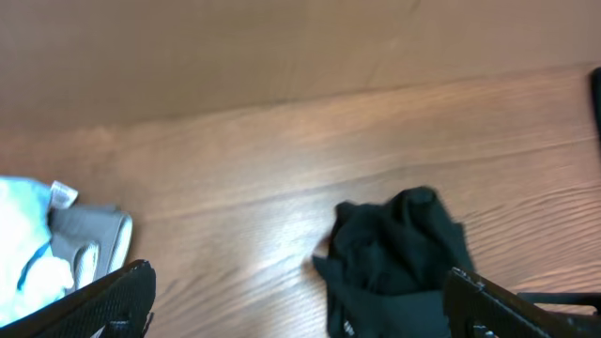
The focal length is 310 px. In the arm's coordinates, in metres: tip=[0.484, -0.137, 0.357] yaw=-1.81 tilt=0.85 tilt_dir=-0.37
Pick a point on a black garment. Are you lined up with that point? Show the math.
Black garment: at (397, 244)
Going straight down, the gripper lands at: (260, 289)
Error right in the picture ≈ 0.177 m
Error up in the picture ≈ 0.058 m
Picture right, in the arm's axes = (cos(yaw), sin(yaw)) = (cos(-1.81), sin(-1.81)) = (-0.237, -0.972)
Picture up, in the arm's axes = (-sin(yaw), cos(yaw)) = (0.972, -0.237)
Move = error right × picture right + error up × picture up = 0.177 × (-0.237, -0.972) + 0.058 × (0.972, -0.237) = (0.014, -0.186) m
Target = tip + move = (0.484, -0.137) + (0.014, -0.186) = (0.498, -0.323) m
Length of the move = √(0.014² + (-0.186)²) = 0.187 m
Lined up (within 0.02 m)? 0.187 ≥ 0.02, so no
